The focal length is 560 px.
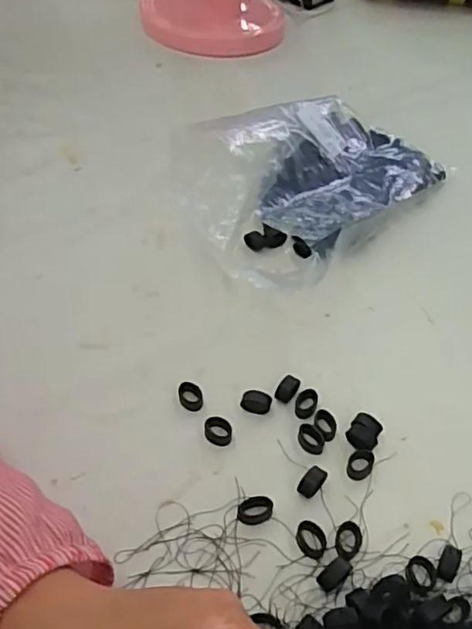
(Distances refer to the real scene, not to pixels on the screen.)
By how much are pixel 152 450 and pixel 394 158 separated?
0.375 metres

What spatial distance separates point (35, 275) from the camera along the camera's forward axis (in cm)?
48.7

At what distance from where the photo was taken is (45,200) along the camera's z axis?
0.557 m

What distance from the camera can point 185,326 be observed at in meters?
0.443

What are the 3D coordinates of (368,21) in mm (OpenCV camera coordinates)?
(222, -454, 923)

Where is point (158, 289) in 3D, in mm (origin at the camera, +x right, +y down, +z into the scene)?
(-56, -16, 473)

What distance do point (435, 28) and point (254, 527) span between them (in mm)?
862

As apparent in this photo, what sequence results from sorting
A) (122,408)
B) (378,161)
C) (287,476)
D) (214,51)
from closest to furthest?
1. (287,476)
2. (122,408)
3. (378,161)
4. (214,51)

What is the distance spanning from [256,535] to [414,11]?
90.5 centimetres

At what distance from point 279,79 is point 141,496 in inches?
23.50

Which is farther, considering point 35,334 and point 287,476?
point 35,334

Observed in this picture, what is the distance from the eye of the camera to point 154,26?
80.2cm

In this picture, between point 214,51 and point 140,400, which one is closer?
point 140,400

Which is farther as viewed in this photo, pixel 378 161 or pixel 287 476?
pixel 378 161

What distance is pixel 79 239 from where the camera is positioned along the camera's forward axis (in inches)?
20.42

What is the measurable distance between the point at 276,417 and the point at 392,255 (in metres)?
0.212

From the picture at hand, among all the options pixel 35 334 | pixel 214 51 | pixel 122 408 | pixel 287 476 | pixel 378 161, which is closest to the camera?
pixel 287 476

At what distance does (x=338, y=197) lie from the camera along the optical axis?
0.490 metres

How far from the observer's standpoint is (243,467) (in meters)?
0.359

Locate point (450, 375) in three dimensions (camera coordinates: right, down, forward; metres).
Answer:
(0.171, 0.050, 0.416)

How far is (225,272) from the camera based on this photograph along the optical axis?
0.474 metres

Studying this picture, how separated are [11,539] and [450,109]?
2.276ft

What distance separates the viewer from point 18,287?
47.5cm
